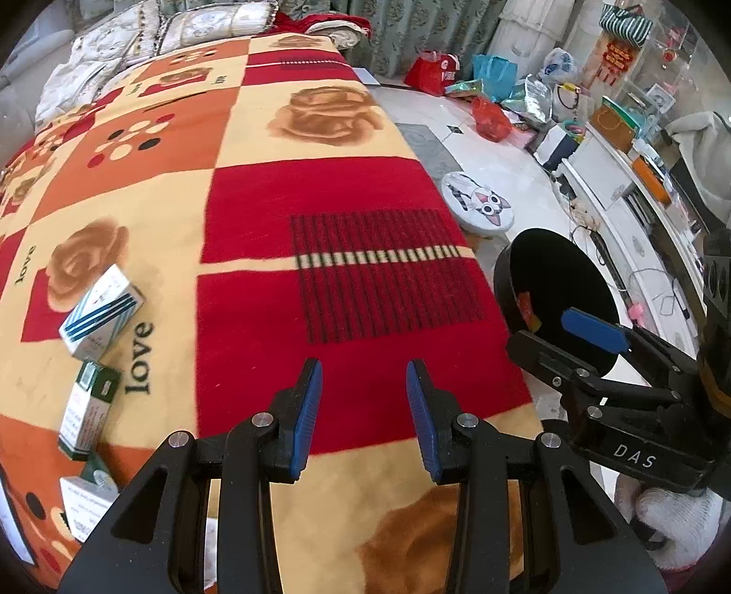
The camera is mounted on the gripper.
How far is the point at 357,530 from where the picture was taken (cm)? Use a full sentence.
The depth at the point at 357,530 is 12.8 cm.
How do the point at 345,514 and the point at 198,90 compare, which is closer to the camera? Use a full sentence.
Of the two, the point at 345,514 and the point at 198,90, the one nearest the camera is the point at 345,514.
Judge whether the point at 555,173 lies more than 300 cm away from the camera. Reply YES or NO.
NO
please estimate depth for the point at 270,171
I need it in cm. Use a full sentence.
The range from the camera to the point at 270,171 is 25.2 cm.
